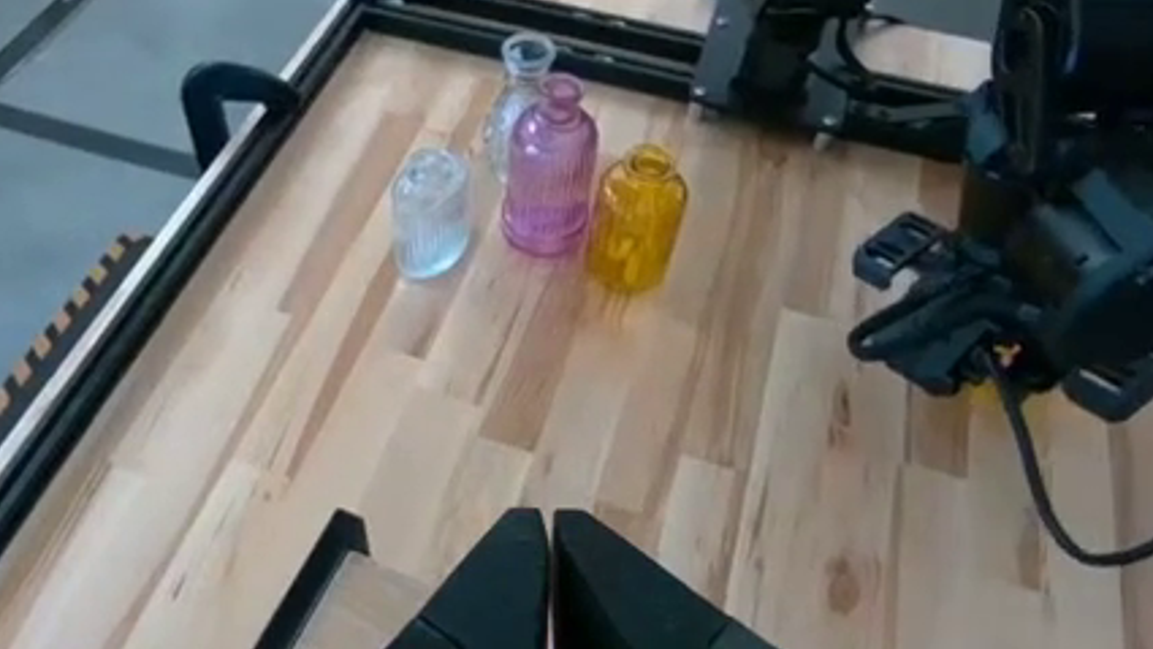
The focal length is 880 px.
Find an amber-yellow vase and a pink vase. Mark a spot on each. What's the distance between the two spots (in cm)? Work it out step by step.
Amber-yellow vase: pixel (641, 194), depth ≈ 58.0 cm
Pink vase: pixel (543, 215), depth ≈ 62.6 cm
Offset in the image plane ≈ 6.1 cm
Depth offset = 62.6 - 58.0 = 4.6 cm
Total distance = sqrt(offset in the image plane^2 + depth offset^2) = sqrt(6.1^2 + 4.6^2) = 7.6 cm
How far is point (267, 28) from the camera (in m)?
2.29
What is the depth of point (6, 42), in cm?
223.5
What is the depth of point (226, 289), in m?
0.63
